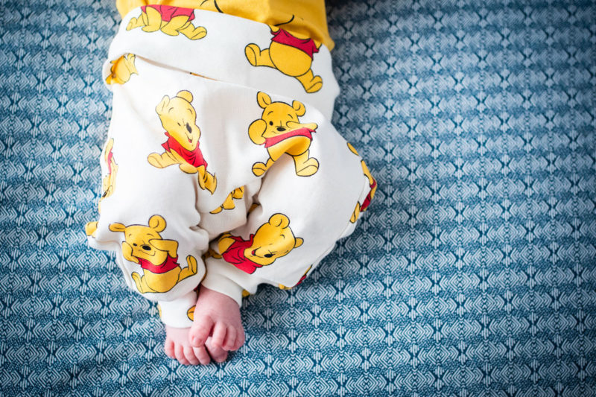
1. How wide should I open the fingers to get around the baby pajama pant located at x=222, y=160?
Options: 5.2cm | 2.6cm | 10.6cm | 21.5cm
21.5cm
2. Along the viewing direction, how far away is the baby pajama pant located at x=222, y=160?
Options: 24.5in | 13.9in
24.5in
